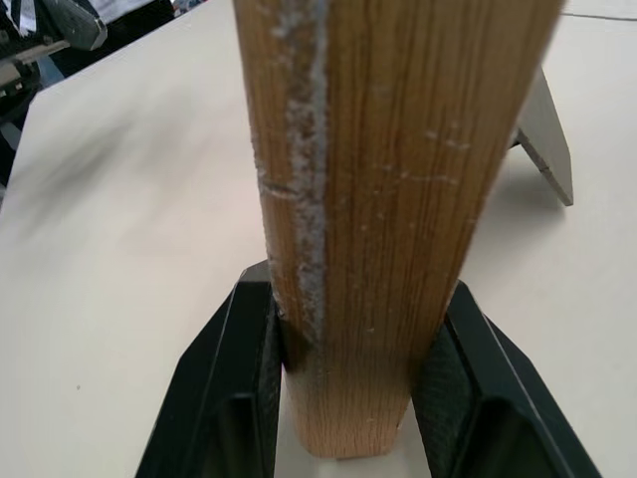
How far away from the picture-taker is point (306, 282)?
5.7cm

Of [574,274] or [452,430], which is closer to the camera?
[452,430]

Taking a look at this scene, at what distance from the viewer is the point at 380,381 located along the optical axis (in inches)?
2.90

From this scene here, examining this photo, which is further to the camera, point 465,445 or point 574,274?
point 574,274

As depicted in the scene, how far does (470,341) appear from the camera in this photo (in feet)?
0.20

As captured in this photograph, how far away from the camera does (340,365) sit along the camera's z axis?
6.9 cm

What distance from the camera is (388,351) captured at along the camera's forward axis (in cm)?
6.7

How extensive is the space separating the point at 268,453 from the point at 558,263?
0.11m

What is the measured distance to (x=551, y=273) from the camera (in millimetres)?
127

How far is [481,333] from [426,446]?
2.7 centimetres

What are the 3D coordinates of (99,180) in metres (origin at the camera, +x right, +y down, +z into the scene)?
(-0.158, -0.043, 0.288)

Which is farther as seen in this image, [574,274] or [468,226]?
[574,274]

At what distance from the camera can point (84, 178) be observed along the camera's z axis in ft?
0.98

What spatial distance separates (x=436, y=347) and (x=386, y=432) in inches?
1.52

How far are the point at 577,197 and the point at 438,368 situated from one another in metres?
0.11

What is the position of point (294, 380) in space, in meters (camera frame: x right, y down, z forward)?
(-0.004, 0.028, 0.078)

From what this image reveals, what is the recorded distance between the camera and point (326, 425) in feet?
0.29

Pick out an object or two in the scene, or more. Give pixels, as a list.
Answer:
- fold-out stand (542, 134)
